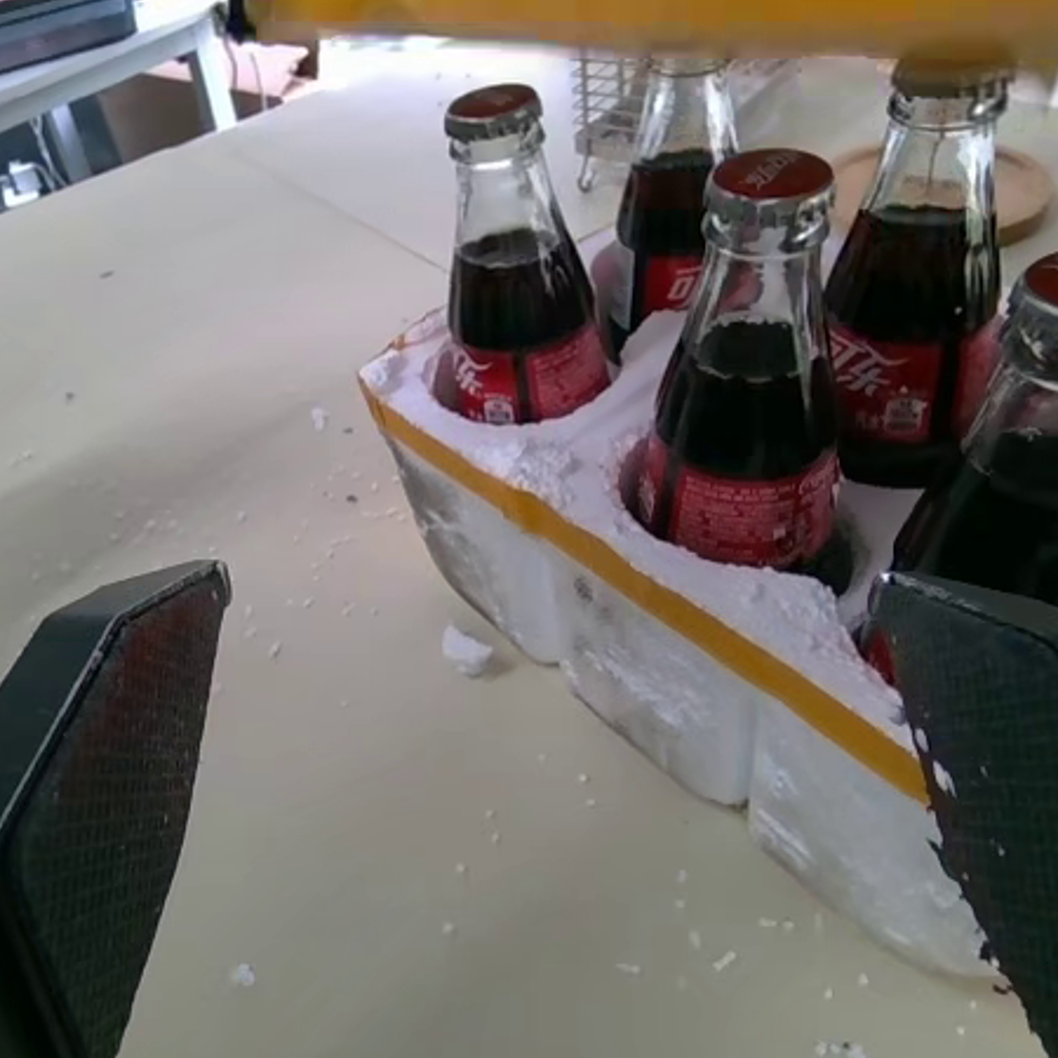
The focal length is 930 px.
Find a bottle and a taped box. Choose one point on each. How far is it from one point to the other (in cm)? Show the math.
Bottle: pixel (527, 360), depth ≈ 28.9 cm
Taped box: pixel (720, 666), depth ≈ 23.1 cm
Offset in the image plane ≈ 9.7 cm
Depth offset = 28.9 - 23.1 = 5.8 cm
Total distance = √(offset in the image plane² + depth offset²) = √(9.7² + 5.8²) = 11.3 cm
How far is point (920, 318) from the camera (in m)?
0.25
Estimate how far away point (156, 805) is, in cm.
8.0
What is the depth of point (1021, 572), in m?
0.19
